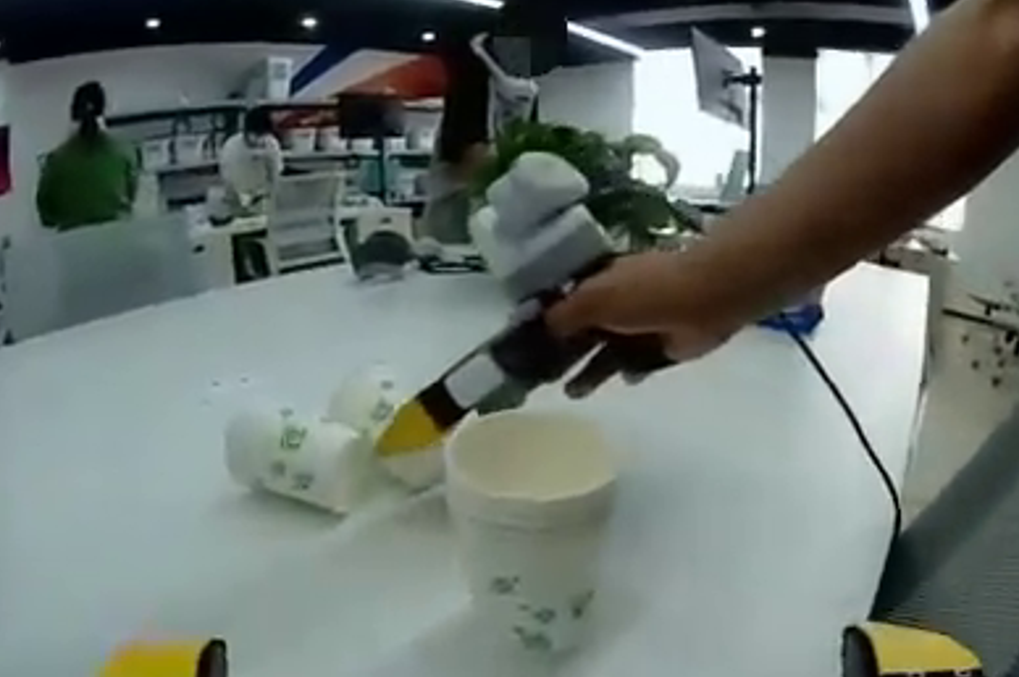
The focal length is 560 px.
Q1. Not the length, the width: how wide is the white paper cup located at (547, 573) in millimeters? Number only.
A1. 57

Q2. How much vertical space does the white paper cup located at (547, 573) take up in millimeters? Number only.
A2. 105

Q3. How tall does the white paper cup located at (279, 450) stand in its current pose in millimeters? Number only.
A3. 63

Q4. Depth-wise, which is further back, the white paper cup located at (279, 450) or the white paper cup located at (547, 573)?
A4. white paper cup located at (279, 450)

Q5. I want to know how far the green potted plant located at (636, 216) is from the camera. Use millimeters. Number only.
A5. 849

